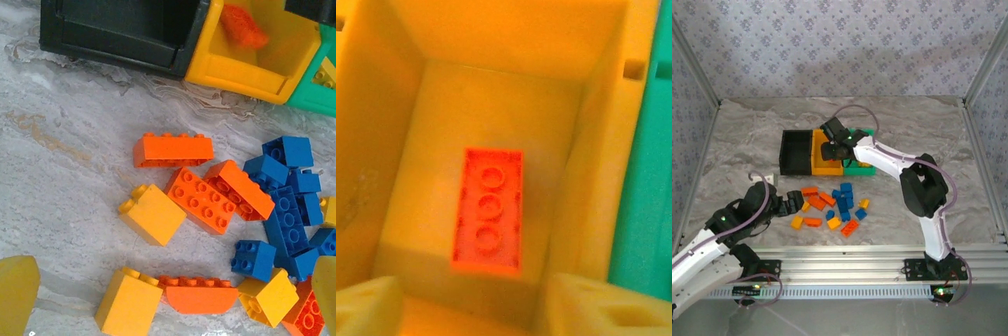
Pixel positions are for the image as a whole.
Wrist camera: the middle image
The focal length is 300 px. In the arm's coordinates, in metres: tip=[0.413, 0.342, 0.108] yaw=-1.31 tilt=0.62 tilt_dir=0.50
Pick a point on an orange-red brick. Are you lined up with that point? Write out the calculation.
Orange-red brick: at (487, 209)
Going straight down, the gripper lands at: (491, 269)
Offset right in the picture ≈ -0.001 m
Offset up in the picture ≈ 0.026 m
Picture right, in the arm's axes = (cos(yaw), sin(yaw)) = (cos(-1.31), sin(-1.31)) = (0.258, -0.966)
Picture up, in the arm's axes = (-sin(yaw), cos(yaw)) = (0.966, 0.258)
Move = offset right · picture right + offset up · picture up = -0.001 · (0.258, -0.966) + 0.026 · (0.966, 0.258) = (0.025, 0.008) m
New position = tip + move = (0.413, 0.342) + (0.025, 0.008) = (0.438, 0.350) m
Distance to move = √(0.025² + 0.008²) = 0.026 m
Lined up (within 0.02 m)? 0.026 ≥ 0.02, so no
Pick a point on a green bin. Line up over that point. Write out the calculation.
Green bin: at (658, 182)
Going straight down, the gripper lands at: (491, 269)
Offset right in the picture ≈ 0.057 m
Offset up in the picture ≈ 0.031 m
Picture right, in the arm's axes = (cos(yaw), sin(yaw)) = (cos(-1.31), sin(-1.31)) = (0.258, -0.966)
Picture up, in the arm's axes = (-sin(yaw), cos(yaw)) = (0.966, 0.258)
Move = offset right · picture right + offset up · picture up = 0.057 · (0.258, -0.966) + 0.031 · (0.966, 0.258) = (0.045, -0.047) m
New position = tip + move = (0.413, 0.342) + (0.045, -0.047) = (0.458, 0.295) m
Distance to move = √(0.045² + (-0.047)²) = 0.065 m
Lined up before the move (within 0.02 m)? 0.065 ≥ 0.02, so no
